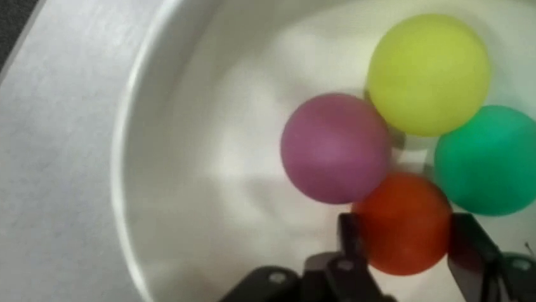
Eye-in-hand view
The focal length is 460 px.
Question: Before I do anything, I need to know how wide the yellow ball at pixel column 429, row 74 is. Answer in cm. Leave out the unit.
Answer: 4.0

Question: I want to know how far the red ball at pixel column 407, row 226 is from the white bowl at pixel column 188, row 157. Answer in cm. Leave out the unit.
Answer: 8.1

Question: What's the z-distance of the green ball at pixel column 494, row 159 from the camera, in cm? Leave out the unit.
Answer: 15.9

